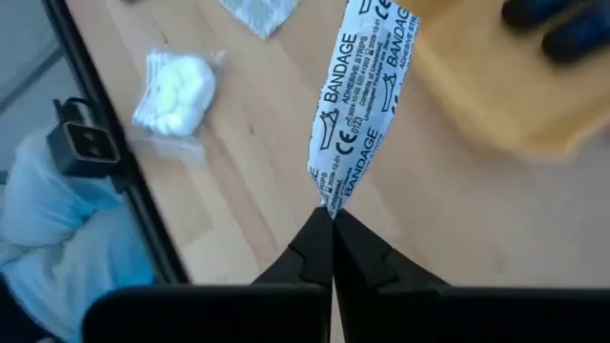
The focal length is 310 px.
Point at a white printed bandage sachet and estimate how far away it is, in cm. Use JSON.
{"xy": [360, 100], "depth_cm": 9.6}
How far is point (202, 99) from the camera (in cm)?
28.5
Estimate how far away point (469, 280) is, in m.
0.216
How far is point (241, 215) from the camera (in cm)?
27.6
